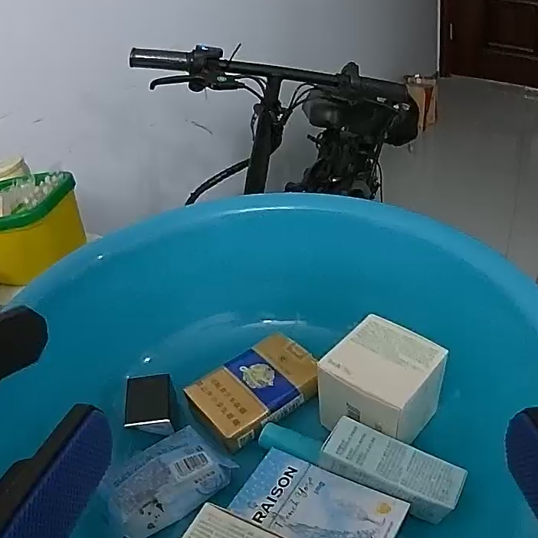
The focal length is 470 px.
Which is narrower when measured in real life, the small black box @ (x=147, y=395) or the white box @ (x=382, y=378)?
The small black box
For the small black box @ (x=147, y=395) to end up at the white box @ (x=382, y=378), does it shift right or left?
Right
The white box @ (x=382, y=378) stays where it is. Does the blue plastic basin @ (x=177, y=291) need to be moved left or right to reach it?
Right
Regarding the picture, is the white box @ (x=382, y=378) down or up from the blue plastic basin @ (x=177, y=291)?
Down
